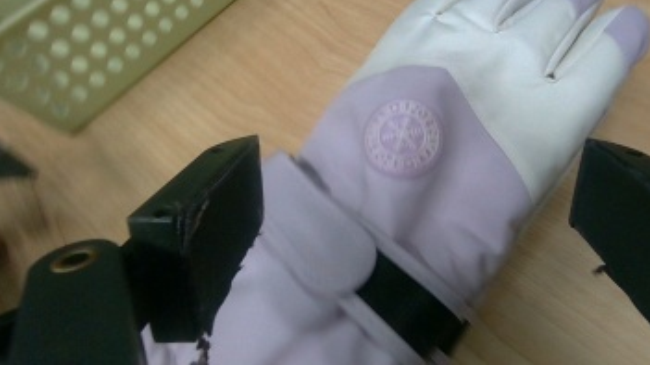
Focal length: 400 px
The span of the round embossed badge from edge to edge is 2.7 cm.
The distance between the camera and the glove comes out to 14.8 cm.
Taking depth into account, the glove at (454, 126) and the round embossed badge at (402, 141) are 2.1 cm apart.
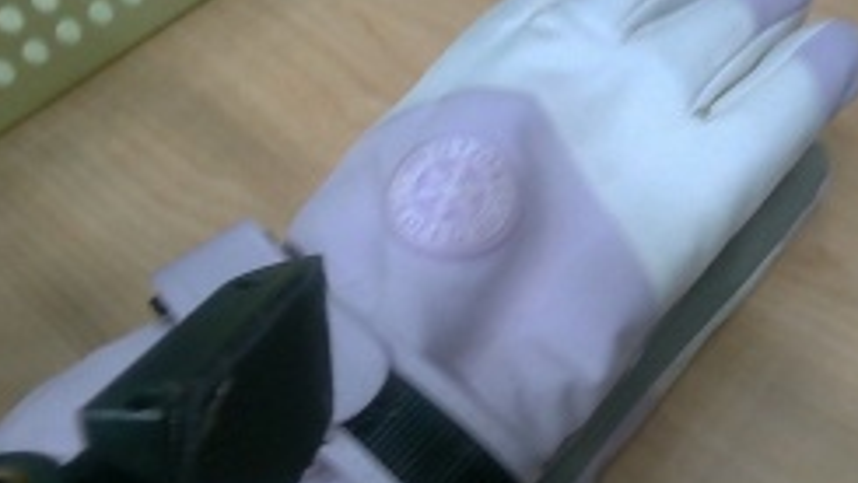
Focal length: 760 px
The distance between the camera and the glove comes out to 16.5 cm.
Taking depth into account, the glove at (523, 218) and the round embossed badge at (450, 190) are 1.7 cm apart.
